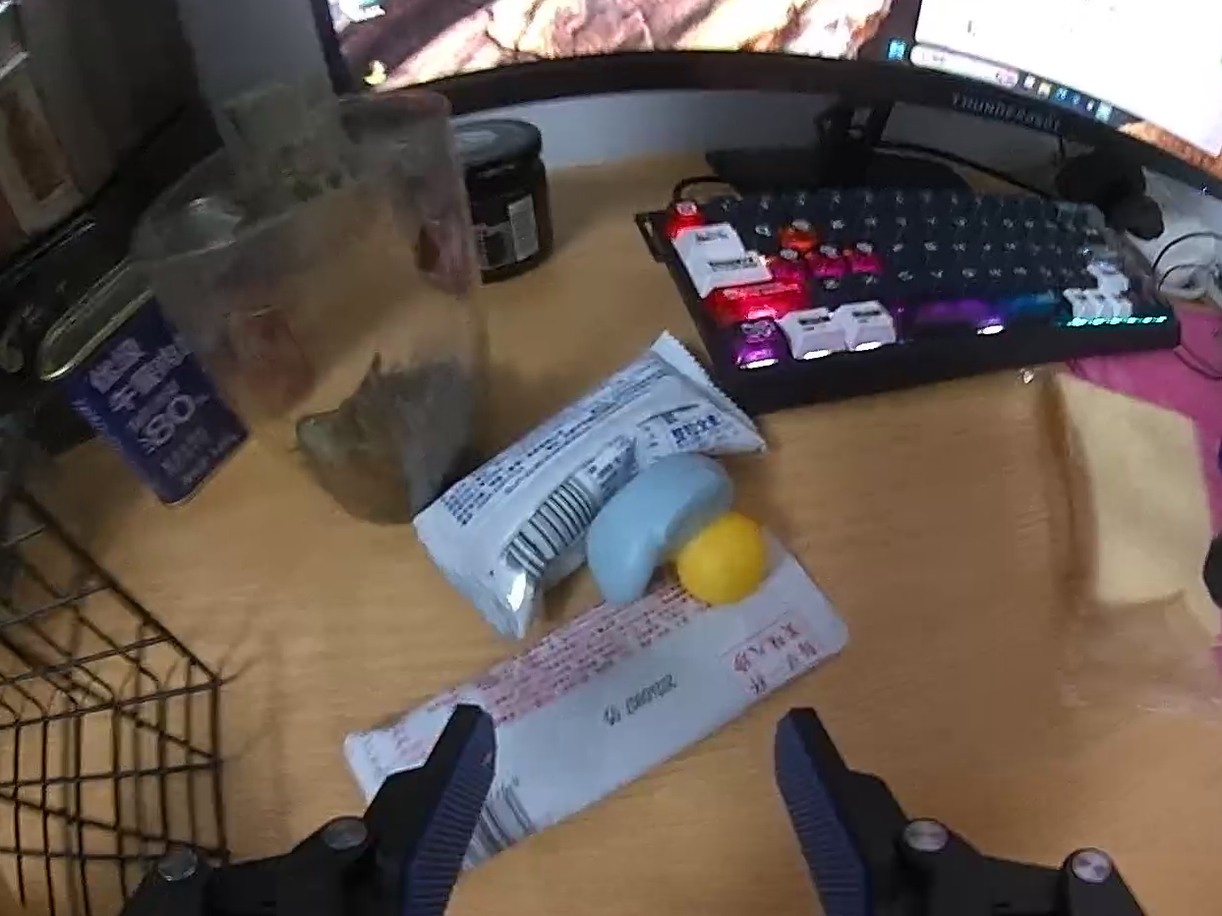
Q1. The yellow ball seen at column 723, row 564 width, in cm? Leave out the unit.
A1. 2.6

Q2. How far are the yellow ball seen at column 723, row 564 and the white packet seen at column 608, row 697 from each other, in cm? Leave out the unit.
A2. 4.7

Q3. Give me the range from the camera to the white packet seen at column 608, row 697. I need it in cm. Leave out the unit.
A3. 15.8

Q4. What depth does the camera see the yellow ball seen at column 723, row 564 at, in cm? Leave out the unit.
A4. 16.3

